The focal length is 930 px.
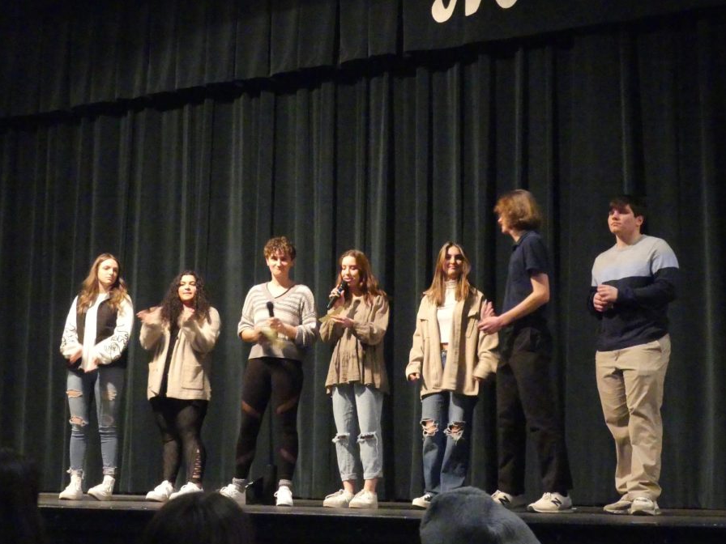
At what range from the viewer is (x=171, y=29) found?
22.2ft

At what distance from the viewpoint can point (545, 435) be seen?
13.3 ft

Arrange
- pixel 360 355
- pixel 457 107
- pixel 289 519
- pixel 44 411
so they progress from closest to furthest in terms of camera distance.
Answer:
pixel 289 519
pixel 360 355
pixel 457 107
pixel 44 411

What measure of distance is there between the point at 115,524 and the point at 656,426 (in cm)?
241

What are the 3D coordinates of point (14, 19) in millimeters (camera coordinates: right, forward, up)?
(-2739, 7341, 1982)

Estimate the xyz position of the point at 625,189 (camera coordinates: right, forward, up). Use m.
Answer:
(1.49, 5.33, 0.47)

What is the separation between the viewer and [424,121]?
19.8ft

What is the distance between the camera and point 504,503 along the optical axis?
4.05 m

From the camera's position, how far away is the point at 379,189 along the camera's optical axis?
608cm

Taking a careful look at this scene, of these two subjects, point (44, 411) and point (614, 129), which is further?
point (44, 411)

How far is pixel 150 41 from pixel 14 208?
6.02 feet

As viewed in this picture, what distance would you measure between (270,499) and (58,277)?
3.30 meters

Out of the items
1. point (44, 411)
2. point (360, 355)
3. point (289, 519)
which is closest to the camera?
point (289, 519)

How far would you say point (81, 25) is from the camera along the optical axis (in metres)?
7.11

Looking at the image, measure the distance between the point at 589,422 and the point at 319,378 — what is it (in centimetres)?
176

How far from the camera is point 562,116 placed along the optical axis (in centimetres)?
567

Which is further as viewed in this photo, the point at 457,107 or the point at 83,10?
the point at 83,10

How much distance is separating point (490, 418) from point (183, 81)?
3259mm

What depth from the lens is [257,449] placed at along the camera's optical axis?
20.5ft

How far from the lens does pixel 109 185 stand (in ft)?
23.6

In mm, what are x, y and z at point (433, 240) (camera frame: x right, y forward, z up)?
(446, 5949, 199)

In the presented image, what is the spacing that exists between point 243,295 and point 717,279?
3.11 m

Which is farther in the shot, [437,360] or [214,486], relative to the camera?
[214,486]
